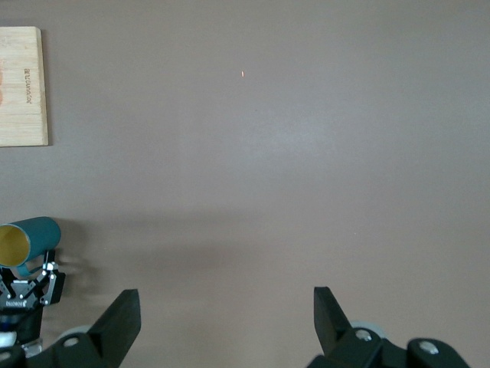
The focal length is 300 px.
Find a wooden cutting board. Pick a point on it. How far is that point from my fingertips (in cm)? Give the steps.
Where the fingertips would meet: at (227, 293), depth ≈ 16.4 cm
Wooden cutting board: at (23, 93), depth ≈ 60.4 cm
Forward = object depth − fingertip depth = 60.4 − 16.4 = 44.0 cm
Right of the fingertips ≈ -44.9 cm
Down from the fingertips ≈ -24.7 cm
Total distance = √(forward² + right² + down²) = √(44.0² + (-44.9)² + (-24.7)²) = 67.5 cm
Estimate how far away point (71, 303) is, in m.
0.646
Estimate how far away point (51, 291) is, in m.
0.576
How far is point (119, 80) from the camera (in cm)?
61.2
